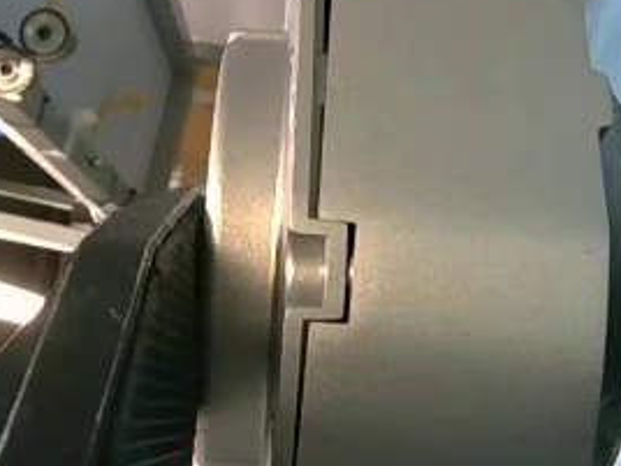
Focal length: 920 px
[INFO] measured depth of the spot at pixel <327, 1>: 9.1 centimeters
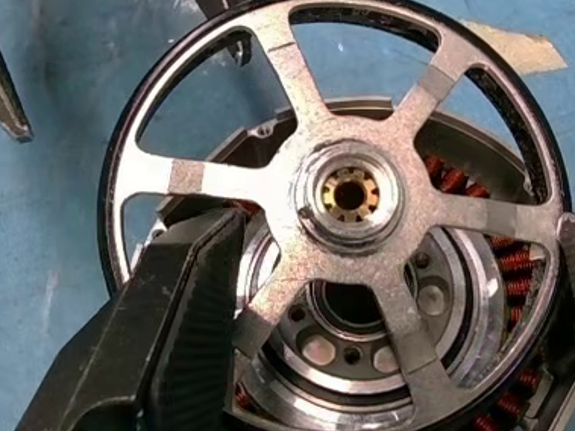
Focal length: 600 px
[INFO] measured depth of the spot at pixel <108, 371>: 6.6 centimeters
